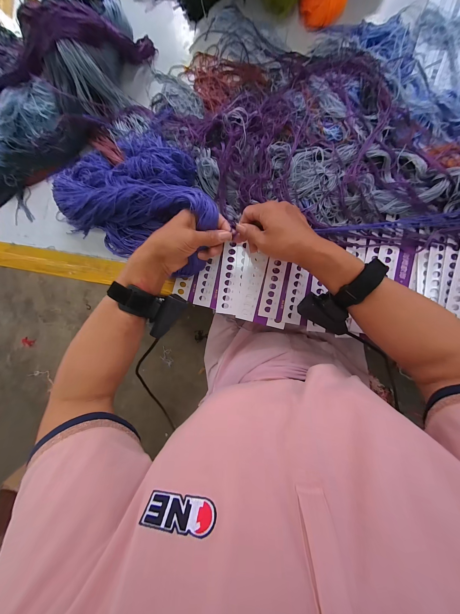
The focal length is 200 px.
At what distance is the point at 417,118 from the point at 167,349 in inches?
44.93

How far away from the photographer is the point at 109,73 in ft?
1.11

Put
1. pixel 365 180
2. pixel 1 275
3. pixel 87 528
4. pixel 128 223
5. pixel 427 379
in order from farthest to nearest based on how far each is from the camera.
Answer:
pixel 1 275 → pixel 128 223 → pixel 365 180 → pixel 427 379 → pixel 87 528

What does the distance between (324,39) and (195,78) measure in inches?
8.40

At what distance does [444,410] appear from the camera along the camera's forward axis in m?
0.20

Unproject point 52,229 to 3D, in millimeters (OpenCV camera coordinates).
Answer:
(-349, -152, 402)

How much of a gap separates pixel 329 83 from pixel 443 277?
34.1cm

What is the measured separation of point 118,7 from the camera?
30.8 cm

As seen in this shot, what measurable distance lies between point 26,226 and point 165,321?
370mm

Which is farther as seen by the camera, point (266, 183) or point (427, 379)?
point (266, 183)

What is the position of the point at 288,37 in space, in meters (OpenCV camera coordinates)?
(0.095, -0.437, 0.331)

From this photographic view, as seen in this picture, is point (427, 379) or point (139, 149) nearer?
point (427, 379)

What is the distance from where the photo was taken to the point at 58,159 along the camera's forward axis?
37.6 centimetres

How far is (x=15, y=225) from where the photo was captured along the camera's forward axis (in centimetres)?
41.0

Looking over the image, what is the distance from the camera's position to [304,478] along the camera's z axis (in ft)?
0.49

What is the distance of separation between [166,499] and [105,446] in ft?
0.30

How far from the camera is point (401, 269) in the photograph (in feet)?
1.07

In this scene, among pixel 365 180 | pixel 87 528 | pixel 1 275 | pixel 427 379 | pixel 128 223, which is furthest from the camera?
pixel 1 275

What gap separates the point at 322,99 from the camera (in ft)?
1.02

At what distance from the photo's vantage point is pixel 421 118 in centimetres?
30.4

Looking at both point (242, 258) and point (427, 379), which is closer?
point (427, 379)

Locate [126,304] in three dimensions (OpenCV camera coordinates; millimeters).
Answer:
(-139, -4, 275)

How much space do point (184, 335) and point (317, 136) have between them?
0.95 metres
